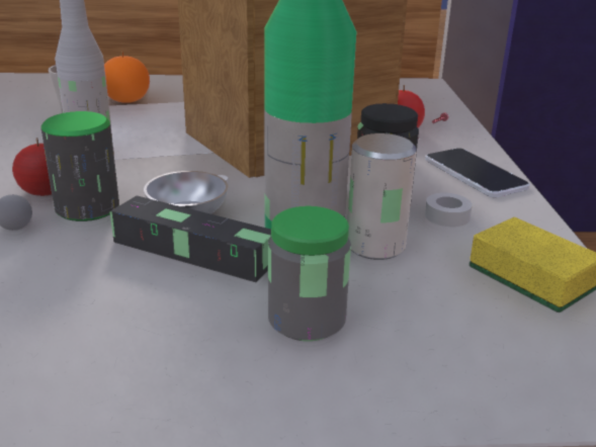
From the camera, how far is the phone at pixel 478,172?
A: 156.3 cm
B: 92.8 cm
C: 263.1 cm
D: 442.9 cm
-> B: 92.8 cm
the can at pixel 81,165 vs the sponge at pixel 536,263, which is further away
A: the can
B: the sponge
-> A: the can
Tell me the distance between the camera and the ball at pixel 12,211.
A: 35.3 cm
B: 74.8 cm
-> B: 74.8 cm
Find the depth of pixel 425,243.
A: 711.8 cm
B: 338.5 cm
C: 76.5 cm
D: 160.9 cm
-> C: 76.5 cm
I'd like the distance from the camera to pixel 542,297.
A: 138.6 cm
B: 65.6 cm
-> B: 65.6 cm
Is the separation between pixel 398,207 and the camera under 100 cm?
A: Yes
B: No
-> A: Yes
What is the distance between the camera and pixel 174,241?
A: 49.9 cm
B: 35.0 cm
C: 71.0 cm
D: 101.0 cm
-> C: 71.0 cm
